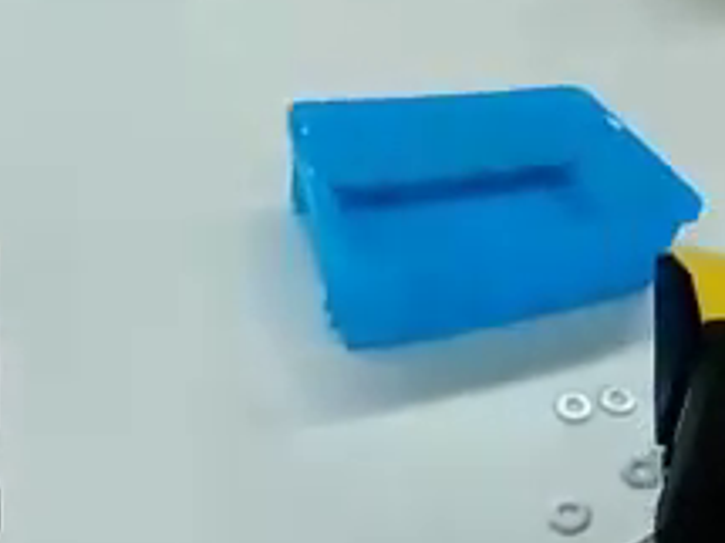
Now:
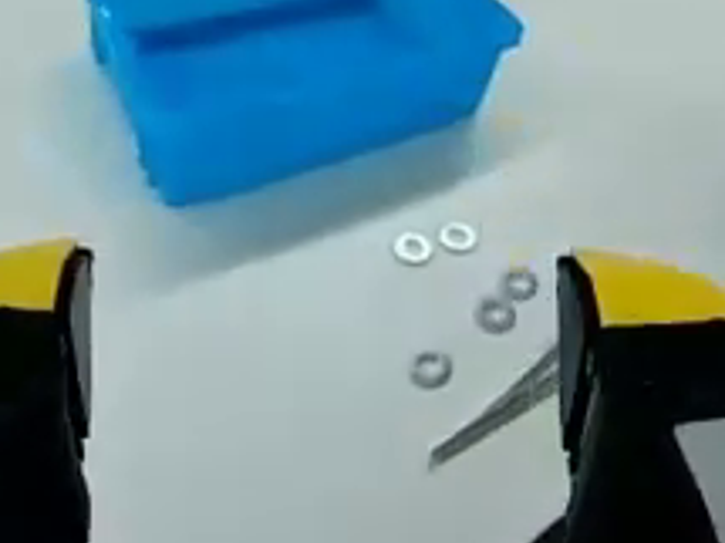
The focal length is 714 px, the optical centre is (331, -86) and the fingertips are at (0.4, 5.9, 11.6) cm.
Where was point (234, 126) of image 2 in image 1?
[420, 282]
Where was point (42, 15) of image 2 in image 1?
[238, 167]
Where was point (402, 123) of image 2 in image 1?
[578, 291]
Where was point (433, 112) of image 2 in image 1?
[608, 283]
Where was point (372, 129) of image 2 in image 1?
[549, 295]
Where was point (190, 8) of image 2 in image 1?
[393, 172]
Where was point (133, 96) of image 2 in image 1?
[328, 246]
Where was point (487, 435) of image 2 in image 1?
out of view
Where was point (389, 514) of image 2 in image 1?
out of view
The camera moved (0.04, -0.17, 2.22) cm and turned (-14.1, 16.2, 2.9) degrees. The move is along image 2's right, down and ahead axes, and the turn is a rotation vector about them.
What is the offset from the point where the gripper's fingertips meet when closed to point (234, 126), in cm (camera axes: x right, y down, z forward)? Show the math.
Same point in image 1: (420, 282)
Lens distortion: too large to triangulate
Estimated depth ≈ 23.8 cm
Right of the camera ≈ -3.3 cm
Down from the camera ≈ 7.3 cm
From the fingertips = (right, down, depth) − fingertips = (-3.3, 7.3, 23.8) − (0.4, 5.9, 11.6) = (-3.7, 1.4, 12.2) cm
Between the fingers? no
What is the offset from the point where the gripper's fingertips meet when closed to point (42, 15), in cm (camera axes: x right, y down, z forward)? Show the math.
Same point in image 1: (238, 167)
Lens distortion: too large to triangulate
Estimated depth ≈ 33.5 cm
Right of the camera ≈ -14.5 cm
Down from the camera ≈ 5.0 cm
From the fingertips = (right, down, depth) − fingertips = (-14.5, 5.0, 33.5) − (0.4, 5.9, 11.6) = (-14.9, -0.9, 21.9) cm
Between the fingers? no
